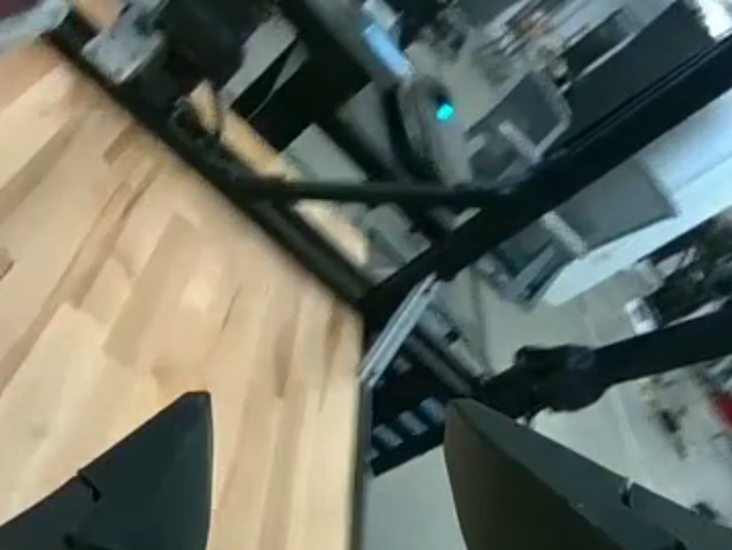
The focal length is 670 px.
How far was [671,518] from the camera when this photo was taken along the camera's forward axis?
0.072 metres

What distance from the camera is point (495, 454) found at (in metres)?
0.091

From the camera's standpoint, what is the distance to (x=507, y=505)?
8.8 cm

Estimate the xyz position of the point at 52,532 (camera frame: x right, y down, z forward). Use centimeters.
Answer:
(-2.9, 2.4, 5.7)

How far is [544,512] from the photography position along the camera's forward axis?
0.260 ft

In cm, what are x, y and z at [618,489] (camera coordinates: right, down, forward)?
(2.9, 2.5, 7.9)

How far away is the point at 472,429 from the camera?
0.099m

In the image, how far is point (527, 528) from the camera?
83 millimetres

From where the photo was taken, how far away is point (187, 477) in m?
0.077

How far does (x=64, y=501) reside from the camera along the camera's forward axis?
0.208 feet

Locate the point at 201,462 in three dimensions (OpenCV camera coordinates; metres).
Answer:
(-0.023, 0.026, 0.089)

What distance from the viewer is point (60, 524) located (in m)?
0.059
